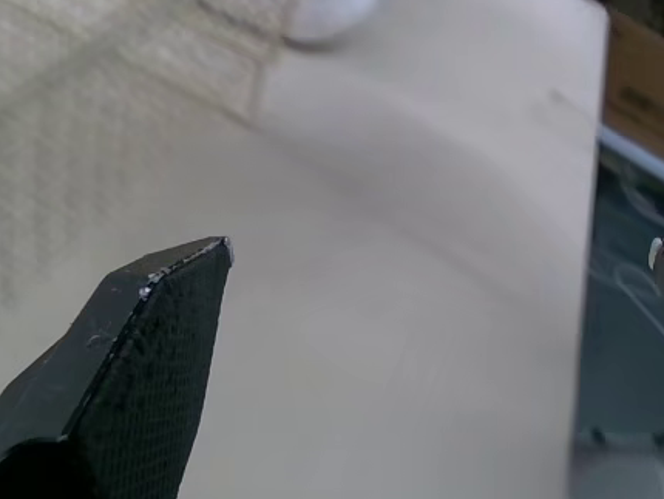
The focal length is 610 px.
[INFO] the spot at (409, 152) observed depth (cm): 34.1
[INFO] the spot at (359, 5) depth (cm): 36.8
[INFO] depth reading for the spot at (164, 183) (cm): 26.6
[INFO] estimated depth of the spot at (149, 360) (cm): 7.2
